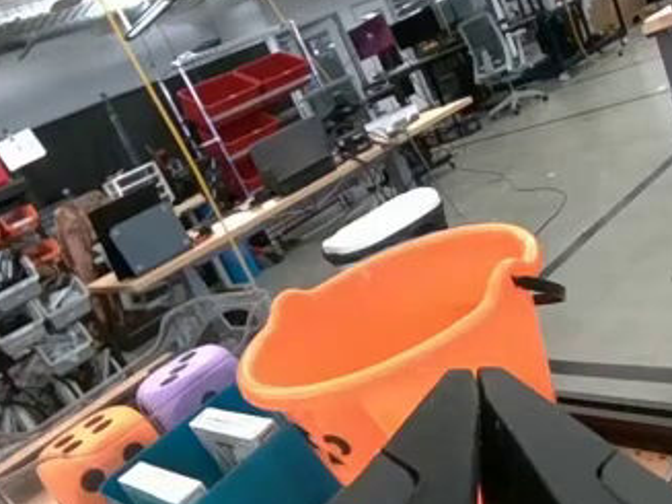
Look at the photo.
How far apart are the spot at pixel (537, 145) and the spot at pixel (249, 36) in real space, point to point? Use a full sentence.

Between the spot at pixel (537, 145) and the spot at pixel (249, 36), the distance is 2.4 m.

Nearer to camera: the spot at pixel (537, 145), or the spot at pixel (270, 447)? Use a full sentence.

Between the spot at pixel (537, 145) and the spot at pixel (270, 447), the lens is nearest to the spot at pixel (270, 447).

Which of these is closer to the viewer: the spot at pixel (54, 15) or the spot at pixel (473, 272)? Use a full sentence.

From the camera's viewpoint, the closer of the spot at pixel (54, 15) and the spot at pixel (473, 272) is the spot at pixel (473, 272).

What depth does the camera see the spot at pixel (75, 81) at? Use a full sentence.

Along the camera's viewing axis, the spot at pixel (75, 81) is 5.0 m out.

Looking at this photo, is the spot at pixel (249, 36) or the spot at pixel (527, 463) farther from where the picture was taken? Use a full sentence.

Comparing the spot at pixel (527, 463) and the spot at pixel (249, 36), the more distant object is the spot at pixel (249, 36).

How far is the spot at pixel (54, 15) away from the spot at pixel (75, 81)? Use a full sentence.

The spot at pixel (54, 15) and the spot at pixel (75, 81) sit about 0.4 m from each other.

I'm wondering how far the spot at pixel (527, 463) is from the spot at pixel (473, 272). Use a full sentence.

The 3D distance between the spot at pixel (473, 272) and the spot at pixel (527, 463) comes to 0.3 m.

